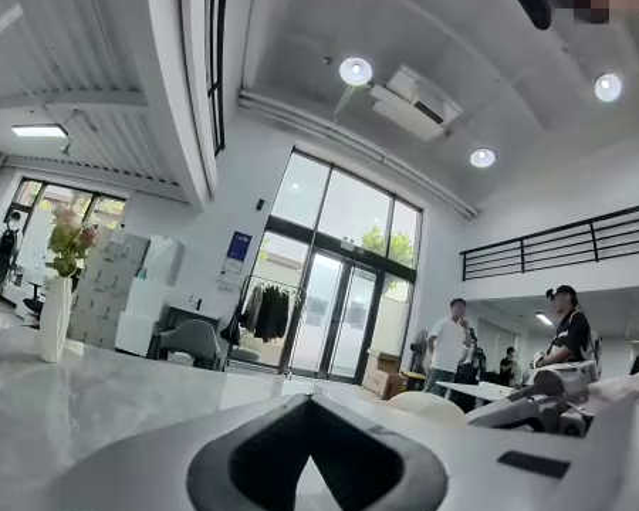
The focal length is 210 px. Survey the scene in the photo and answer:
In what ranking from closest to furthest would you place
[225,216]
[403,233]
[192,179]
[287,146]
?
1. [192,179]
2. [225,216]
3. [287,146]
4. [403,233]

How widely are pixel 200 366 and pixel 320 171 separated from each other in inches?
170.48

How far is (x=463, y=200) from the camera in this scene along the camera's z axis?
198.52 inches

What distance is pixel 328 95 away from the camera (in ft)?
14.274

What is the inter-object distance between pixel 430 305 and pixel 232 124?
5651 mm

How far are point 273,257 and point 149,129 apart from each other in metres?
2.651

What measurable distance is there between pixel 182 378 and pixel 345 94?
4872mm

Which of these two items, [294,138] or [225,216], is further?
[294,138]

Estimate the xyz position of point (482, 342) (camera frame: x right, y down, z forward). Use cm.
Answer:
(468.6, 230.1, 502.1)

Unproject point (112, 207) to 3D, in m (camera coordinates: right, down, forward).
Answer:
(-3.672, -1.021, 2.958)

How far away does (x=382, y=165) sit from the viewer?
15.793ft

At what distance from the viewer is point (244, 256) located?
3352 millimetres

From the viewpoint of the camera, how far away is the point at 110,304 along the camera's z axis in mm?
2114

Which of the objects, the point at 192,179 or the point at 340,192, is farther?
the point at 340,192

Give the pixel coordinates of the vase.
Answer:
(56, 314)

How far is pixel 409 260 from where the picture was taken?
489.4 centimetres

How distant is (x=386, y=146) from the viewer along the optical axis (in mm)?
4691

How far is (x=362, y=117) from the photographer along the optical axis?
14.991 feet
